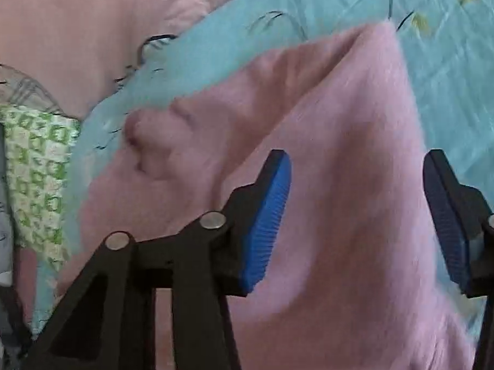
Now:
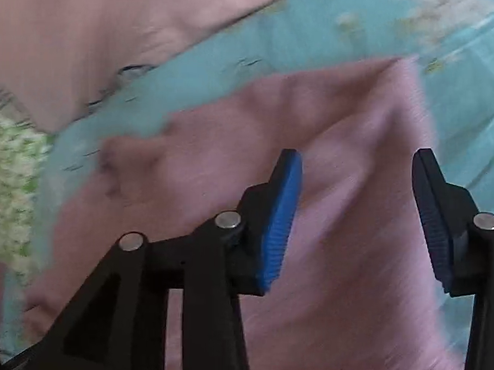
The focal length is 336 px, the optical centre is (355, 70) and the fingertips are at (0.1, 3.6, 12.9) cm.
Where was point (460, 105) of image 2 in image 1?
out of view
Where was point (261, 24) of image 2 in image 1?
out of view
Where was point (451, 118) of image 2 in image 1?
out of view
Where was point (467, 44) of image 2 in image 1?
out of view
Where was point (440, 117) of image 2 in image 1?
[483, 45]
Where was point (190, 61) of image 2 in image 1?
[214, 25]
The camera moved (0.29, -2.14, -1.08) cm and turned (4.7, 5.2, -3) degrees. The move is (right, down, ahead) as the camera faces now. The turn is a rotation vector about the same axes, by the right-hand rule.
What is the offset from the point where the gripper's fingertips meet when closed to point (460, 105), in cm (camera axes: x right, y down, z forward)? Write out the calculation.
Same point in image 1: out of view, so can't triangulate
Depth ≈ 18.2 cm
Right of the camera ≈ 6.0 cm
Down from the camera ≈ 2.0 cm
From the fingertips = (right, down, depth) − fingertips = (6.0, 2.0, 18.2) − (0.1, 3.6, 12.9) = (5.9, -1.6, 5.3) cm
If I closed now, would that point be between the fingertips? no
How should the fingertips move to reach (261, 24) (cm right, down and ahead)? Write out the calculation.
Same point in image 1: out of view, so can't triangulate
Depth ≈ 28.7 cm
Right of the camera ≈ -8.3 cm
Down from the camera ≈ -4.1 cm
From the fingertips = (right, down, depth) − fingertips = (-8.3, -4.1, 28.7) − (0.1, 3.6, 12.9) = (-8.4, -7.7, 15.8) cm
If I closed now, would that point be between the fingertips? no
